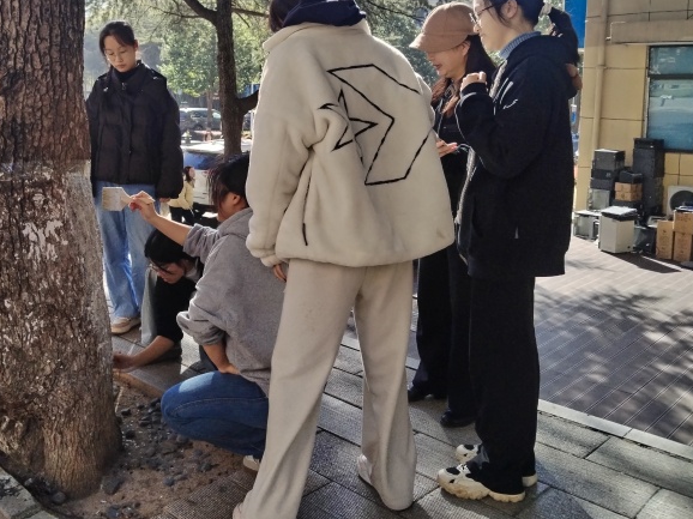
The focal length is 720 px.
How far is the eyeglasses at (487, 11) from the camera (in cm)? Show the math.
Edge pixels: (473, 17), (503, 17)
Real size ≈ 9.3 cm
Size in the image = 503 − 473 = 30 px
Distance = focal length × real size ÷ size in the image = 720 × 9.3 ÷ 30 = 223.2 cm
